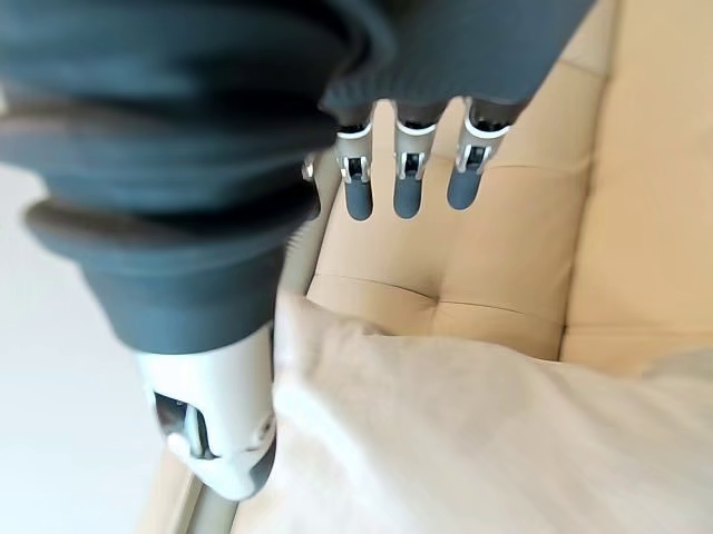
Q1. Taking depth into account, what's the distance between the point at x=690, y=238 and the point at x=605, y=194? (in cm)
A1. 13.6

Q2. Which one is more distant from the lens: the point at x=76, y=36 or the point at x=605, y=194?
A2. point at x=605, y=194

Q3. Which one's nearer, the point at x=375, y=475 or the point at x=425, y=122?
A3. point at x=425, y=122

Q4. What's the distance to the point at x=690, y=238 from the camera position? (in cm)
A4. 33.0

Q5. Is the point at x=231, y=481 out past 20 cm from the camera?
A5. No.

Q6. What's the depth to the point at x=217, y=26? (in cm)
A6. 3.8

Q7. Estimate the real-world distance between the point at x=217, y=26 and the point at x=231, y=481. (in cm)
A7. 8.0

